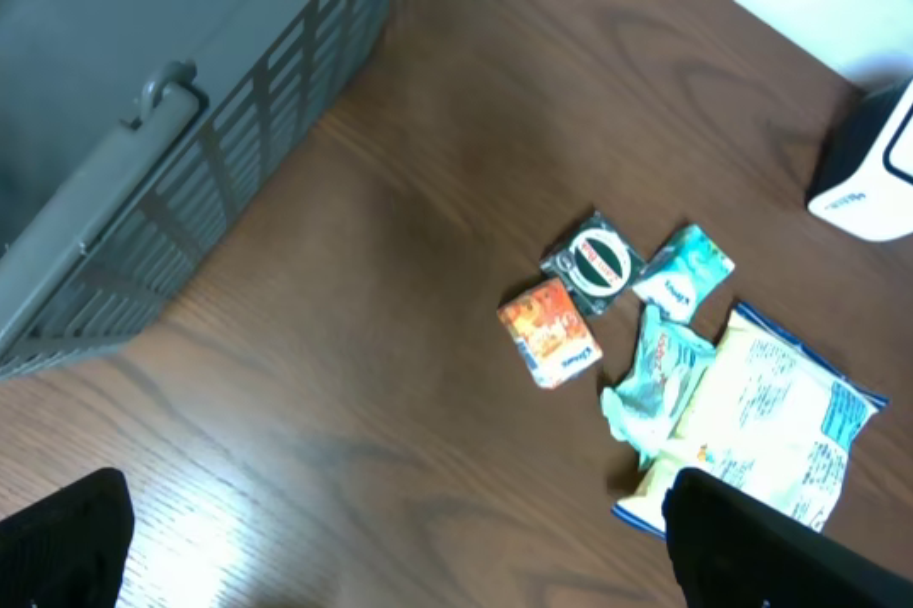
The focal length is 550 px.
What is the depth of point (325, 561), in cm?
41.4
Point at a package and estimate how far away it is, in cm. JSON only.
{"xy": [543, 320], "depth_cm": 43.0}
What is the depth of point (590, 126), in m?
0.492
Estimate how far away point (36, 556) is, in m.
0.074
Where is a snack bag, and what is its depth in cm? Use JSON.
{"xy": [645, 405], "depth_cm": 43.7}
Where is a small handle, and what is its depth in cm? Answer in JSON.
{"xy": [179, 70], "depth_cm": 16.0}
